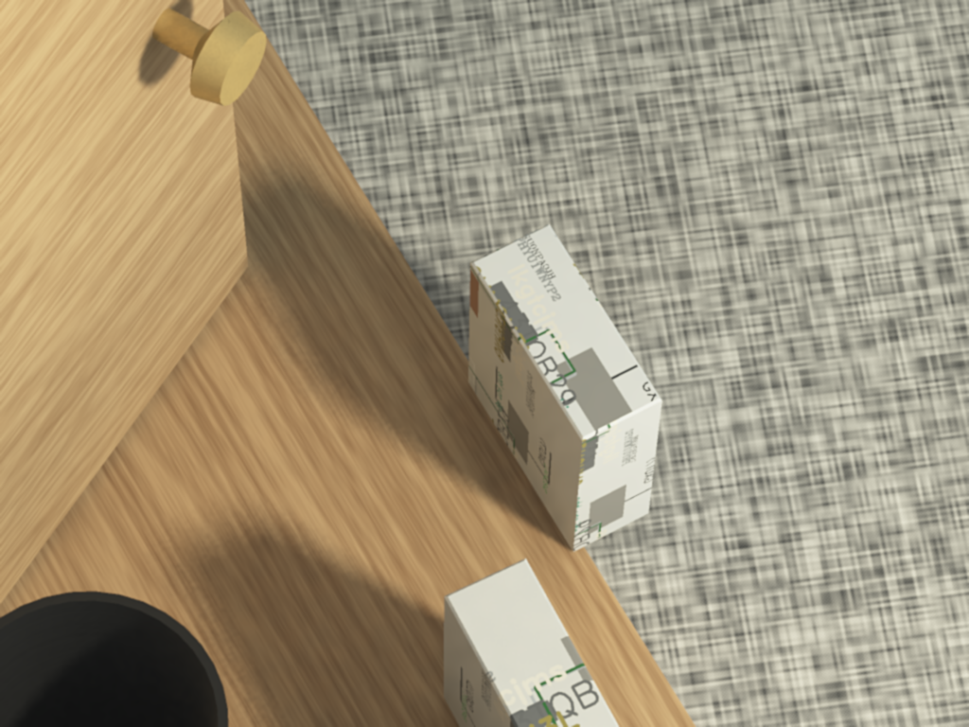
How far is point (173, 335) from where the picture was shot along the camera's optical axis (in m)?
1.285

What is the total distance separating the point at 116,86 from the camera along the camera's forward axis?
112.0 centimetres

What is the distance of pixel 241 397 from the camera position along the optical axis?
1.301 metres

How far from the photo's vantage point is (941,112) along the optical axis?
1.354m

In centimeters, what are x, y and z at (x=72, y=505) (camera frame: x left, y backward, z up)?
(13.4, -128.0, -4.6)

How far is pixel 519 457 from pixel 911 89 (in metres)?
0.199

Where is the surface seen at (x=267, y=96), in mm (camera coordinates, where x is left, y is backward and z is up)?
(75, -1351, 92)

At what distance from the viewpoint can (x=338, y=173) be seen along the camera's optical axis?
4.390 ft

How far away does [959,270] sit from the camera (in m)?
1.327

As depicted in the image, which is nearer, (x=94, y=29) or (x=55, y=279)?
(x=94, y=29)

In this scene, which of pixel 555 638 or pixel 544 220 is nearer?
pixel 555 638

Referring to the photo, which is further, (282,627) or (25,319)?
(282,627)

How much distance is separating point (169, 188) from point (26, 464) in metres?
0.097

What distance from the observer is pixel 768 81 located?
135.8 centimetres

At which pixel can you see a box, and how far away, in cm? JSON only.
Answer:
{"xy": [562, 387], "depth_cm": 120.6}

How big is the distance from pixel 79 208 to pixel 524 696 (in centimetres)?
19.5

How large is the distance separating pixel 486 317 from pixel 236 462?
4.26 inches

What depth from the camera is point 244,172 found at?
1338mm
